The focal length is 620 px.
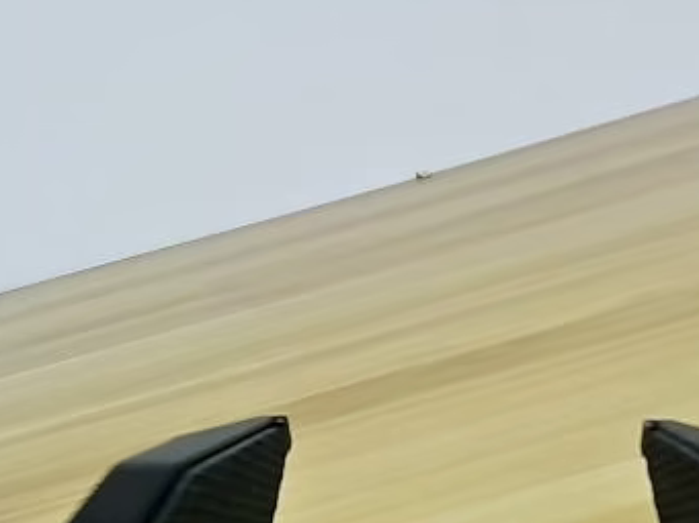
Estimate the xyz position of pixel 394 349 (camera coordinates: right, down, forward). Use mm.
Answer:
(25, 49, 347)

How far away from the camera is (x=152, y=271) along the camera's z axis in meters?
0.688

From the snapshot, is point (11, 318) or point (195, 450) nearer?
point (195, 450)

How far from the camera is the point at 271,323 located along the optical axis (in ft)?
1.463

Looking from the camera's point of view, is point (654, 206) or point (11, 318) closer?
point (654, 206)

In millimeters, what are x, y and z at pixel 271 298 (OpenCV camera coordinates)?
(-60, 30, 500)

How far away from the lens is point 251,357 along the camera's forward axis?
1.311 feet

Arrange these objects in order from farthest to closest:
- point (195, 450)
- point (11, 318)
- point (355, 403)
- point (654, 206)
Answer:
point (11, 318) > point (654, 206) > point (355, 403) > point (195, 450)

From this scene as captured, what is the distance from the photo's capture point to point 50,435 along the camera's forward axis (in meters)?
0.378

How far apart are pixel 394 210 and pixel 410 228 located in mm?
76

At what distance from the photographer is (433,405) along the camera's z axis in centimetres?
27.8

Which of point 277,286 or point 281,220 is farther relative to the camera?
point 281,220

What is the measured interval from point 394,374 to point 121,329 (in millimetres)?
296

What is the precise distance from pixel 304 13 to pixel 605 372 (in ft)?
1.802

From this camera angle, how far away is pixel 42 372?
0.488 meters

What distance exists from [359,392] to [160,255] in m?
0.486

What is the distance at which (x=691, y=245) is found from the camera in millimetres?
360

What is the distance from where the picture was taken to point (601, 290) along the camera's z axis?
339 mm

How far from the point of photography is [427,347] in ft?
1.105

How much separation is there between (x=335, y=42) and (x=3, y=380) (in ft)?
1.471

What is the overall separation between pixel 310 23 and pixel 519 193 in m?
0.290

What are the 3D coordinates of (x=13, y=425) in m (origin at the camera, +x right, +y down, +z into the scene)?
(-0.206, 0.104, 0.408)

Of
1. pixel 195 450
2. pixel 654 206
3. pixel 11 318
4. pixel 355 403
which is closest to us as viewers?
pixel 195 450
